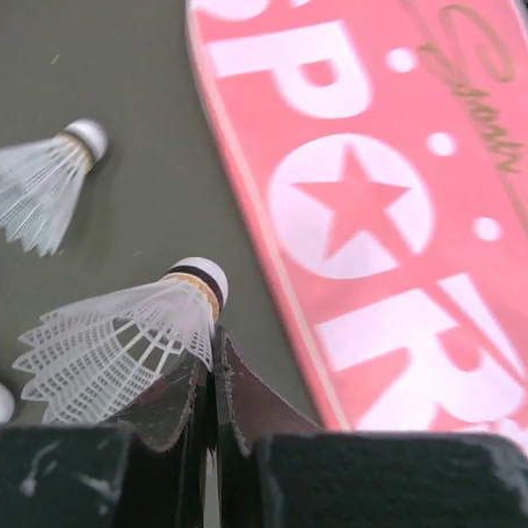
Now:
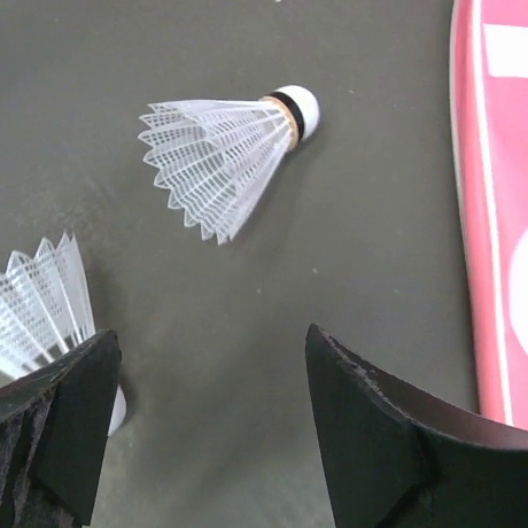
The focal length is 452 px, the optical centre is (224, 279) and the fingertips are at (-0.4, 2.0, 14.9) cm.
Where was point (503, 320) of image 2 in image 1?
[273, 245]
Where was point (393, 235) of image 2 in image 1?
[189, 209]
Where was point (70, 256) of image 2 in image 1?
out of view
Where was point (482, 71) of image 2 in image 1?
[213, 75]
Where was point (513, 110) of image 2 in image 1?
[240, 97]
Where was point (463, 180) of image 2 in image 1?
[222, 155]
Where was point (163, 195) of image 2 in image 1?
[2, 234]
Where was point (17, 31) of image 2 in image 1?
out of view
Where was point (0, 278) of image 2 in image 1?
out of view
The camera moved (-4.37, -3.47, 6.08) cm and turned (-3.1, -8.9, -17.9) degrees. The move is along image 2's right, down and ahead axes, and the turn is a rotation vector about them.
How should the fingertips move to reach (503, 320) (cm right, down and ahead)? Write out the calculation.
Same point in image 1: (273, 245)
Lens distortion: small
Without the rotation = (273, 245) rotated by (3.1, 8.9, 17.9) degrees = (357, 248)
Shift in x = 357 - 503 = -146 px
Pixels from centre = 357 - 224 = 133 px
Depth = (focal length · move right - pixels from centre · move ahead) / shift = (452 · (-4.37) - 133 · 6.08) / (-146) = (-1975.24 - 808.64) / (-146) = -2783.88 / (-146) = 19.1 cm
Right of the camera = (x - centre x) · depth / focal length = (503 - 224) · 19.1 / 452 = 11.8 cm
Down from the camera = (y - centre y) · depth / focal length = (320 - 279) · 19.1 / 452 = 1.7 cm
From the fingertips = (right, down, depth) - fingertips = (11.8, 1.7, 19.1) - (-0.4, 2.0, 14.9) = (12.2, -0.3, 4.2) cm
Between the fingers? no
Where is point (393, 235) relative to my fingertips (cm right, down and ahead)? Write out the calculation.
Same point in image 1: (189, 209)
Lens distortion: small
Without the rotation = (189, 209) rotated by (3.1, 8.9, 17.9) degrees = (286, 187)
Shift in x = 286 - 393 = -107 px
Pixels from centre = 286 - 224 = 62 px
Depth = (focal length · move right - pixels from centre · move ahead) / shift = (452 · (-4.37) - 62 · 6.08) / (-107) = (-1975.24 - 376.96) / (-107) = -2352.2 / (-107) = 22.0 cm
Right of the camera = (x - centre x) · depth / focal length = (393 - 224) · 22.0 / 452 = 8.2 cm
Down from the camera = (y - centre y) · depth / focal length = (235 - 279) · 22.0 / 452 = -2.1 cm
From the fingertips = (right, down, depth) - fingertips = (8.2, -2.1, 22.0) - (-0.4, 2.0, 14.9) = (8.6, -4.1, 7.1) cm
Between the fingers? no
